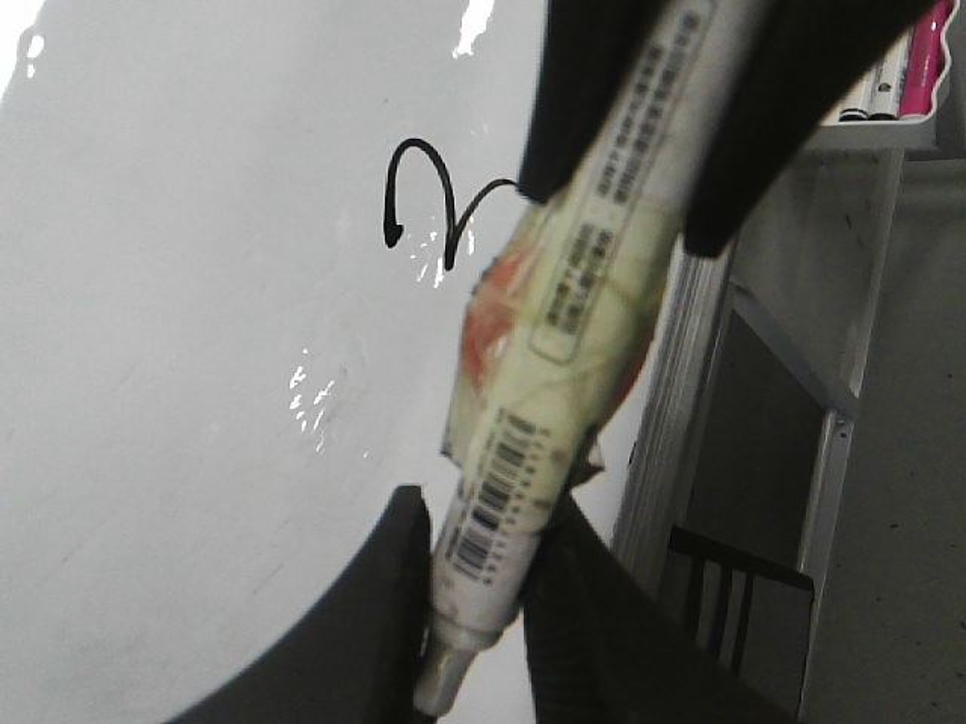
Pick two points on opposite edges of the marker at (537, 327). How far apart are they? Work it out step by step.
Real size ≈ 2.4 cm
Opposite edges: (474, 297), (628, 372)
Apparent size = √((628 - 474)² + (372 - 297)²) = 171 px
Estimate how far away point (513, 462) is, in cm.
9.5
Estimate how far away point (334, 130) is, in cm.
27.0
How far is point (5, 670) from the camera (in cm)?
21.9
